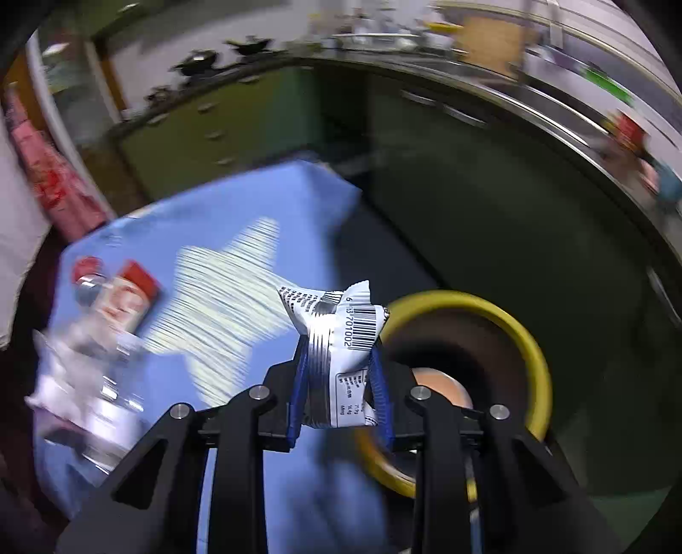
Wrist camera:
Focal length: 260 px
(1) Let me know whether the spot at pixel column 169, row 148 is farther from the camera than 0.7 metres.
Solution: yes
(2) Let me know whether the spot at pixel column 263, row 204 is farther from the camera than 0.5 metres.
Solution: no
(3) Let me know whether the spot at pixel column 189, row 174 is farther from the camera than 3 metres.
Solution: no
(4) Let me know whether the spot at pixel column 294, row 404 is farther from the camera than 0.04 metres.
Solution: yes
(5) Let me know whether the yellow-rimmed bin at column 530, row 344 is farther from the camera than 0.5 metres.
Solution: no
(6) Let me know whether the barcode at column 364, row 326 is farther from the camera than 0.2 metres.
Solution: no
